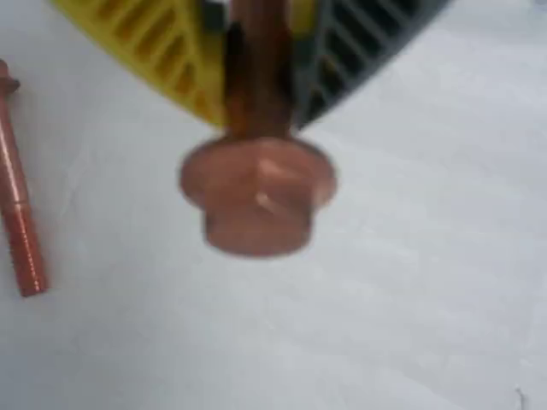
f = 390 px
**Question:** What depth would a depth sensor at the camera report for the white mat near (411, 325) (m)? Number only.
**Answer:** 0.244

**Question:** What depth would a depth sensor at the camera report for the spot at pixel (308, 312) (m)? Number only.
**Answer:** 0.250

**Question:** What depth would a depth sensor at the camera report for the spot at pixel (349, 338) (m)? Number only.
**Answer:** 0.246

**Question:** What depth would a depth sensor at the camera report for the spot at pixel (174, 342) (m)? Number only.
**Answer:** 0.252

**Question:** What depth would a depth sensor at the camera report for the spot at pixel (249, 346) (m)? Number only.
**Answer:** 0.249

